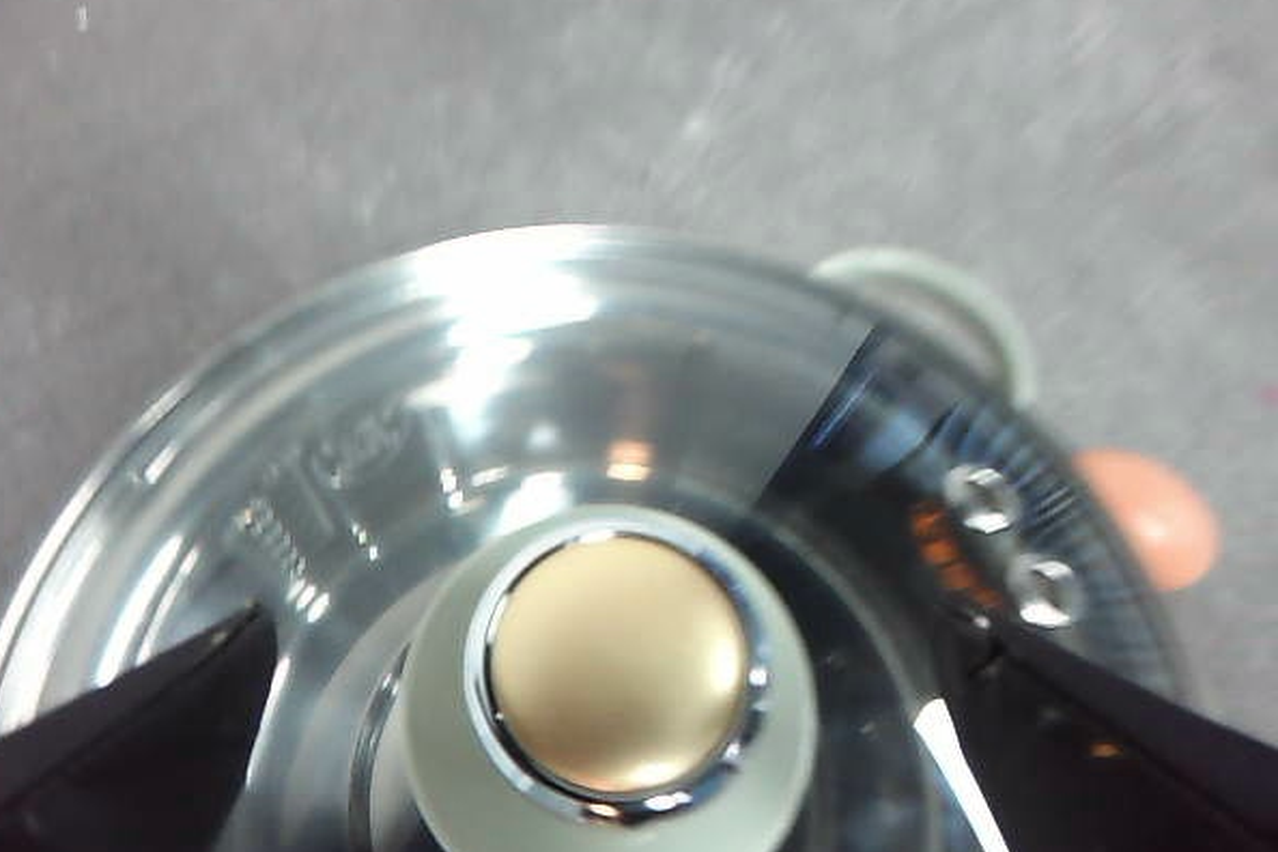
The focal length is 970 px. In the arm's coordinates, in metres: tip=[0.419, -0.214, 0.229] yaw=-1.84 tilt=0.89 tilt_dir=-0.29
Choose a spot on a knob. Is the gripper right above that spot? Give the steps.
Knob: at (620, 723)
Spot straight below the gripper: (603, 668)
Offset right in the picture ≈ 0.003 m
Offset up in the picture ≈ -0.007 m
Picture right, in the arm's axes = (cos(yaw), sin(yaw)) = (cos(-1.84), sin(-1.84)) = (-0.266, -0.964)
Picture up, in the arm's axes = (-sin(yaw), cos(yaw)) = (0.964, -0.266)
Move = offset right * picture right + offset up * picture up = 0.003 * (-0.266, -0.964) + (-0.007) * (0.964, -0.266) = (-0.008, -0.001) m
New position = tip + move = (0.419, -0.214) + (-0.008, -0.001) = (0.411, -0.215) m
Length of the move = sqrt((-0.008)^2 + (-0.001)^2) = 0.008 m
Lined up (within 0.02 m)? 0.008 < 0.02, so yes
